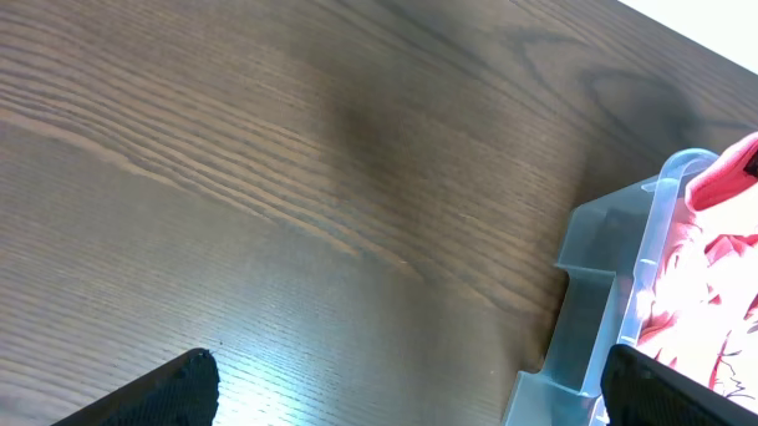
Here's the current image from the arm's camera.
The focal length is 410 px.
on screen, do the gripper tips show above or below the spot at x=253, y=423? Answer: above
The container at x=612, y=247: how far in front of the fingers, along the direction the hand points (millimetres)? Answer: around 206 mm
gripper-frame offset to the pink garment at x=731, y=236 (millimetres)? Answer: 208 mm to the right / 44 mm down / 152 mm forward
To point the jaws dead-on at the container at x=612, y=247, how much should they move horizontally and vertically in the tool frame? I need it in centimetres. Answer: 16.7 cm to the right / 8.2 cm down
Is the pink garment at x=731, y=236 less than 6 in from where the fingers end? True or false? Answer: false
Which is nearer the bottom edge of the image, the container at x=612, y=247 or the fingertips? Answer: the fingertips
